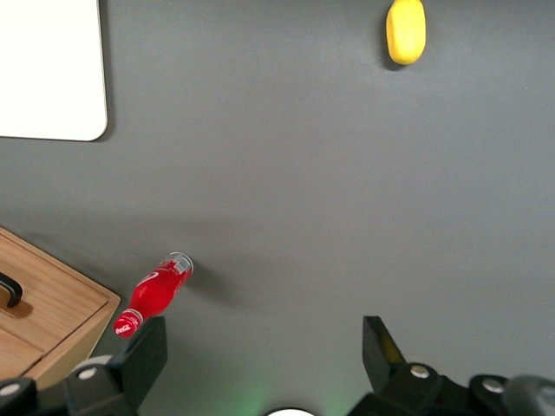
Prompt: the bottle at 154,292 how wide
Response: 2.0 inches

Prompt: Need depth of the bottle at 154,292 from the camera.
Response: 18.1 inches

